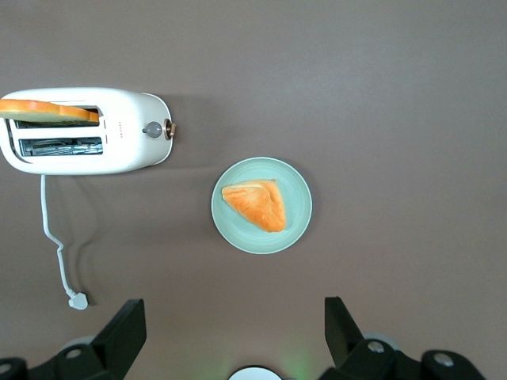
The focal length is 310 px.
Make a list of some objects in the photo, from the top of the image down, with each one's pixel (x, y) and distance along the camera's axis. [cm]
- bread slice: [20, 110]; 37.0 cm
- white toaster: [133, 131]; 44.6 cm
- bread slice: [261, 202]; 57.7 cm
- light green plate: [241, 233]; 62.9 cm

